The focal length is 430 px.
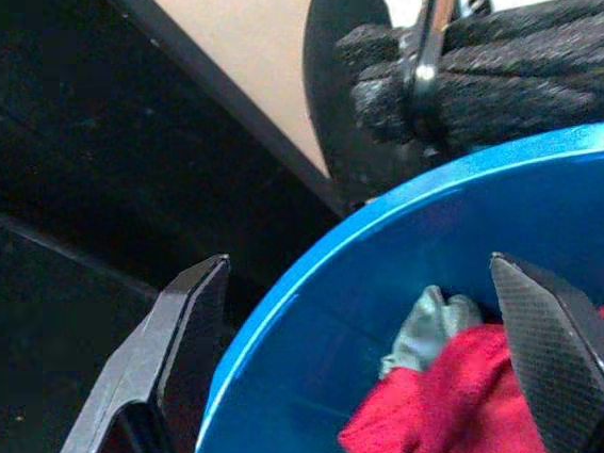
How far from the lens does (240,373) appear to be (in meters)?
0.20

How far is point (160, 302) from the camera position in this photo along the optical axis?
8.7 centimetres

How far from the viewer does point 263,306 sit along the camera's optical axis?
21.1 centimetres

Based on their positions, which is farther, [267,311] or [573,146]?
[267,311]

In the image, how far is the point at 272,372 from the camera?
209mm

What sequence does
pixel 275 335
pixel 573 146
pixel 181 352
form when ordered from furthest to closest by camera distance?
pixel 275 335, pixel 573 146, pixel 181 352

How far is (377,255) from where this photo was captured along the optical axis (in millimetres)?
199

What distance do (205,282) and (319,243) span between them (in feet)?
0.39

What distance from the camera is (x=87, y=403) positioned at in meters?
0.07

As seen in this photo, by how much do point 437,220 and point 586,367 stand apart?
113 mm

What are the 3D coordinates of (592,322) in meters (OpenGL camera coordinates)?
(0.053, -0.017, -0.077)

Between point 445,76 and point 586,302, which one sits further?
point 445,76

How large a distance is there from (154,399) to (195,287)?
0.03 meters

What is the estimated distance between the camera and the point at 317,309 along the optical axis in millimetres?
209

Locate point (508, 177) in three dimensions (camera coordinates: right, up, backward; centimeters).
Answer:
(7.6, 1.8, -15.6)

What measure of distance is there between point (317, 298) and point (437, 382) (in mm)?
64

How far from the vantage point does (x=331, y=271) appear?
201 mm

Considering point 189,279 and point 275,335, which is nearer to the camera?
point 189,279

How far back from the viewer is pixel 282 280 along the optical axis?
0.21 meters

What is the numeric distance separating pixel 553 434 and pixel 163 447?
7.0 cm

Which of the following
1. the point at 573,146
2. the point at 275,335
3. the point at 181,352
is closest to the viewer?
the point at 181,352

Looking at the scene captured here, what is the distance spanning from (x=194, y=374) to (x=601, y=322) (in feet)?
0.25

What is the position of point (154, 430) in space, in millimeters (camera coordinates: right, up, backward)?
(-23, -33, -71)
